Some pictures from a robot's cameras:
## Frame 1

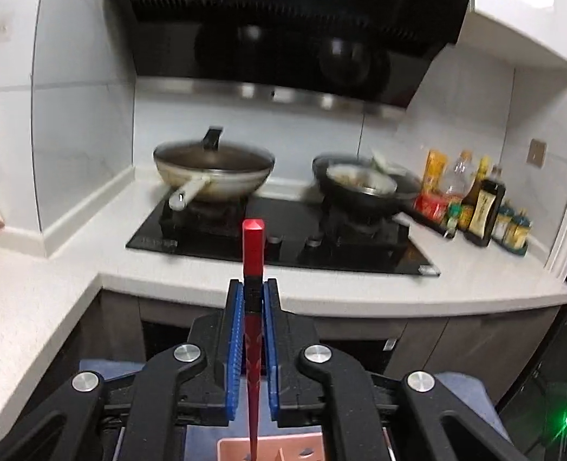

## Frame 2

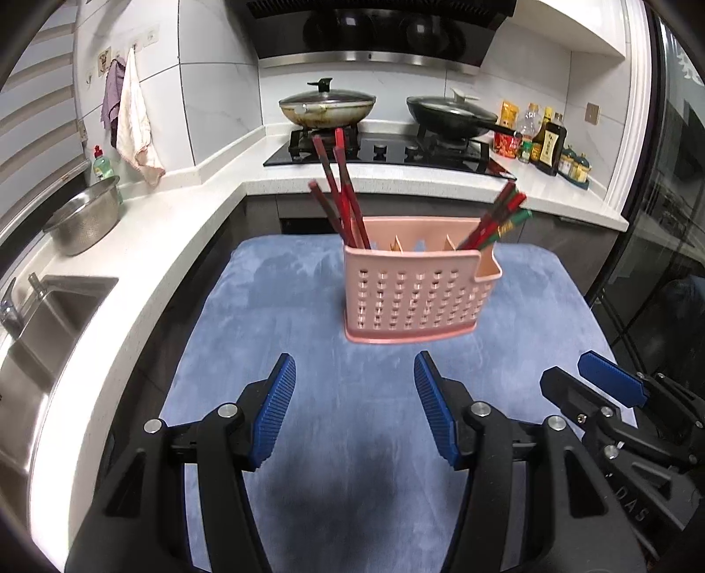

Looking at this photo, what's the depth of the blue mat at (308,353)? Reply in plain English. The blue mat at (308,353) lies at roughly 0.334 meters from the camera.
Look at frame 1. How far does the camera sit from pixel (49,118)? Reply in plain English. From the lens, pixel (49,118) is about 0.521 meters away.
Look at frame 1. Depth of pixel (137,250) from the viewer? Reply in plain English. From the lens, pixel (137,250) is about 0.687 meters away.
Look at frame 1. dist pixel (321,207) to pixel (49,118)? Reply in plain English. The estimated distance from pixel (49,118) to pixel (321,207) is 0.798 meters.
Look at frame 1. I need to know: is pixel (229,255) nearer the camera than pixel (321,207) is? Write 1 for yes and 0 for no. 1
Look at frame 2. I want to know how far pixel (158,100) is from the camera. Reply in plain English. The camera is separated from pixel (158,100) by 0.438 meters.
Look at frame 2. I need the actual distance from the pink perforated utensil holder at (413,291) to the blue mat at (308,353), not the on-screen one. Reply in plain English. Taking depth into account, the pink perforated utensil holder at (413,291) and the blue mat at (308,353) are 0.154 meters apart.
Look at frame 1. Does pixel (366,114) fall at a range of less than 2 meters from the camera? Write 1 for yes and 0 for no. 1
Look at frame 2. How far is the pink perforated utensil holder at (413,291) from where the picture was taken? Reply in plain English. The estimated depth of the pink perforated utensil holder at (413,291) from the camera is 0.281 meters.
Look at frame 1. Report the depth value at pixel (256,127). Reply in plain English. The z-distance from the camera to pixel (256,127) is 1.072 meters.
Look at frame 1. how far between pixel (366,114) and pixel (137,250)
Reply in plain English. The distance of pixel (366,114) from pixel (137,250) is about 0.850 meters.
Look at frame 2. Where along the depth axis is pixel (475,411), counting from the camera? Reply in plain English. Along the camera's viewing axis, pixel (475,411) is 0.074 meters out.
